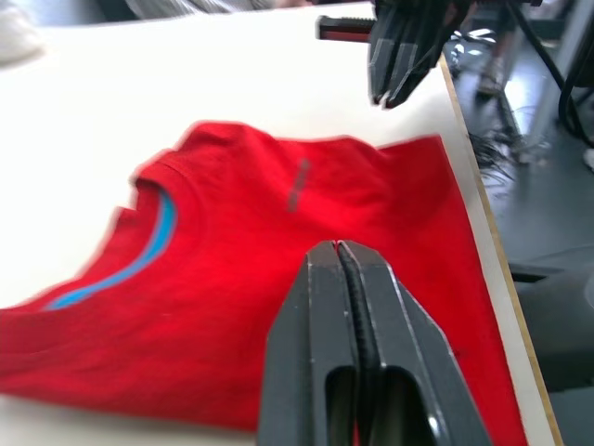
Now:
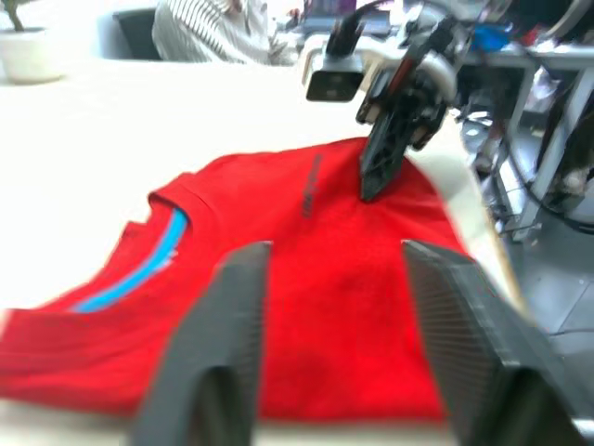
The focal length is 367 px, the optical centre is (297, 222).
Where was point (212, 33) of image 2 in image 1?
out of view
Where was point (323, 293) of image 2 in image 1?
hidden
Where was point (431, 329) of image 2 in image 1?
on the gripper
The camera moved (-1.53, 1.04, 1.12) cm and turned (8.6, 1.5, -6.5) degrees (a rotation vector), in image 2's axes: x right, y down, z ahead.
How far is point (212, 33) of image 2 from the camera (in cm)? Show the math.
Match in image 1: out of view, so can't triangulate
Depth: about 94.3 cm
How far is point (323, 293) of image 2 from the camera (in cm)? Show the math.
Match in image 1: hidden, so can't triangulate
Depth: about 18.4 cm
